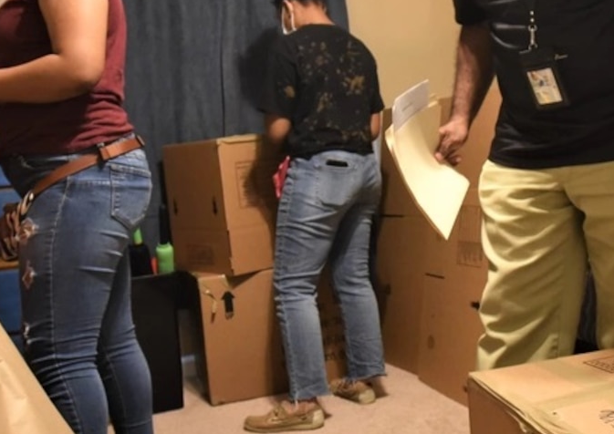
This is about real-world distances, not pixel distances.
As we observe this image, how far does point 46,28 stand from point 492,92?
4.33 feet

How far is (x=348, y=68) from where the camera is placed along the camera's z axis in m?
2.24

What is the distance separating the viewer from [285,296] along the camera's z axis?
7.37ft

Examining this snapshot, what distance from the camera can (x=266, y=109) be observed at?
99.2 inches

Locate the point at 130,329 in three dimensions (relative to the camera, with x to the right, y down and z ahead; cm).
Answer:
(-38, 24, 153)

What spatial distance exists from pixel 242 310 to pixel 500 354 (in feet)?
4.12

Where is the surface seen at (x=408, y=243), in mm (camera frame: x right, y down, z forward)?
(359, 96, 2520)

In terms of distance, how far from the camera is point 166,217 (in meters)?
2.91

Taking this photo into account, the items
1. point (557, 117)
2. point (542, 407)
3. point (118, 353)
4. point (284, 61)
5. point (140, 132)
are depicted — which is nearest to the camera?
point (542, 407)

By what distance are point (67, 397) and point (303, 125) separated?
116cm

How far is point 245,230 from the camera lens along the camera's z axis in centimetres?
243

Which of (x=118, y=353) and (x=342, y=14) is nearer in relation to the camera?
(x=118, y=353)

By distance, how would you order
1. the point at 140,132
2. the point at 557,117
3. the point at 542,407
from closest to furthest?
the point at 542,407, the point at 557,117, the point at 140,132

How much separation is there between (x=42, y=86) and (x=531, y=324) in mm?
985

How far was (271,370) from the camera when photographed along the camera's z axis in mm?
2492

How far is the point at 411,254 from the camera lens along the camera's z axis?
98.3 inches

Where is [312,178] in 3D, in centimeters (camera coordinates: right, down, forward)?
(2, -12, 222)

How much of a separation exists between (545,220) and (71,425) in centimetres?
96

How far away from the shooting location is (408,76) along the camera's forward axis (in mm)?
3432

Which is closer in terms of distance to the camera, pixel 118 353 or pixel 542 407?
pixel 542 407

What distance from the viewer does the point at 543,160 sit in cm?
128

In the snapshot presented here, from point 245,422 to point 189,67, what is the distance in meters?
1.46

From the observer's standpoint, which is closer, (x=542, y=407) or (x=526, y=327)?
(x=542, y=407)
